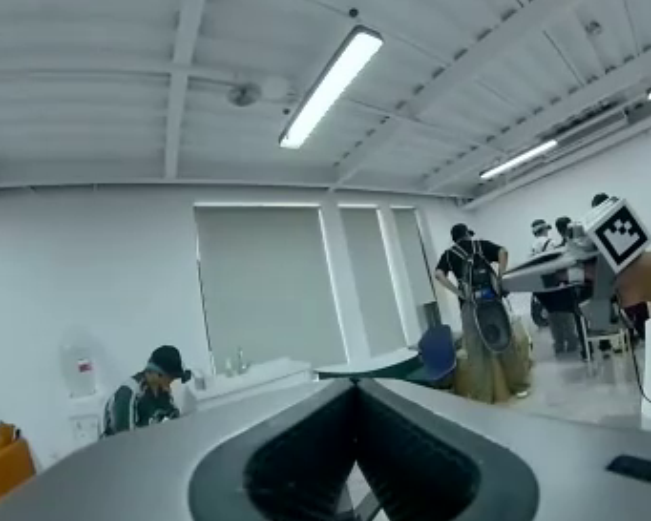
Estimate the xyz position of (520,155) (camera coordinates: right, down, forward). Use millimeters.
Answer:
(2601, -1402, 3181)

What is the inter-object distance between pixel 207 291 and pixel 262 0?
8.605 feet

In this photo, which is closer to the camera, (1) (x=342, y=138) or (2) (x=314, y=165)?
(1) (x=342, y=138)

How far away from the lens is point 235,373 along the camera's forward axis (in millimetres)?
2770

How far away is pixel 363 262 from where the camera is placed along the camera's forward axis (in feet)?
13.347

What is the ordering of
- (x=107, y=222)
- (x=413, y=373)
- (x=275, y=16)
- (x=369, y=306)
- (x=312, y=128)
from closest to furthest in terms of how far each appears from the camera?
1. (x=275, y=16)
2. (x=312, y=128)
3. (x=107, y=222)
4. (x=413, y=373)
5. (x=369, y=306)

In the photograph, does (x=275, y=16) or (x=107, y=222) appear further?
(x=107, y=222)

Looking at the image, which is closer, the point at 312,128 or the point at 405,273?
the point at 312,128

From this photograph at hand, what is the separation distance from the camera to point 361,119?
2.630m

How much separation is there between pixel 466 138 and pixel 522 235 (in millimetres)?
2197

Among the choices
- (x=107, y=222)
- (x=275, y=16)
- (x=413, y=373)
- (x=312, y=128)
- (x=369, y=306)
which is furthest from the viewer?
(x=369, y=306)

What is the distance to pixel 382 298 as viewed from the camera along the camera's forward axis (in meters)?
4.102

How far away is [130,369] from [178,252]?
48.09 inches

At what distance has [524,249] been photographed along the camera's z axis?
406.0cm

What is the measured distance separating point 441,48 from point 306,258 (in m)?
2.748

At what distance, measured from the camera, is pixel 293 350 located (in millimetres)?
3371

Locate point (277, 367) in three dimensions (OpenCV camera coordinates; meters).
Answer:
(-0.492, 1.079, 2.862)

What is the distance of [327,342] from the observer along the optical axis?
3.614 meters

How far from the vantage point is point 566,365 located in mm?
2598

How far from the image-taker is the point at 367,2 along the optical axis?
1.342 meters

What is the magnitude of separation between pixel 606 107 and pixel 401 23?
3346 millimetres

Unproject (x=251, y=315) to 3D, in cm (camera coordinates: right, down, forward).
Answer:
(-83.0, 61.8, 319.9)

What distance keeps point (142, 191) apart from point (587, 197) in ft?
18.926
